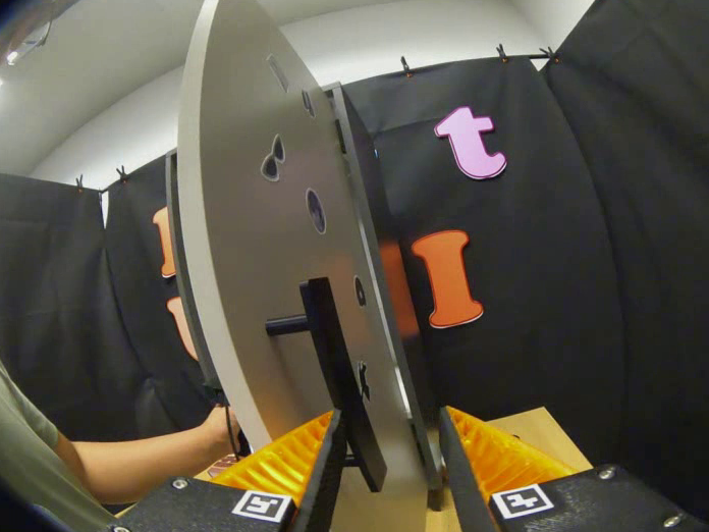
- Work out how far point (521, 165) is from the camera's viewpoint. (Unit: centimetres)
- 75.8 cm
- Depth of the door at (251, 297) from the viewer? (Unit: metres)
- 0.147 m
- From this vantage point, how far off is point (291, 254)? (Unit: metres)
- 0.207 m
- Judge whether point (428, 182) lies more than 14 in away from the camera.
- Yes
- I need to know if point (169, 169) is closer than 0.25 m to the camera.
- No
